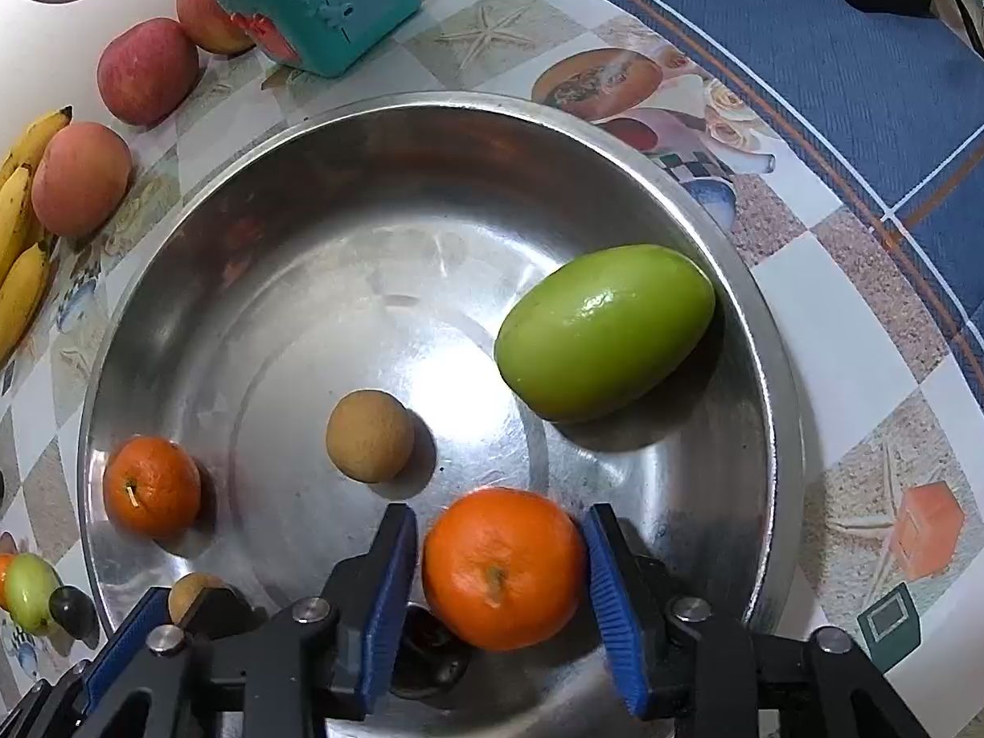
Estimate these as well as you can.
- Tapping the smooth green oval fruit at (607, 326) on its right side as the camera sees it: will that move the smooth green oval fruit at (607, 326) away from the matte tan round fruit at (370, 428)?
= no
- If this shot were printed on clear film and looked at from the front, would the matte tan round fruit at (370, 428) appear on the left or right of the smooth green oval fruit at (607, 326)?
= left
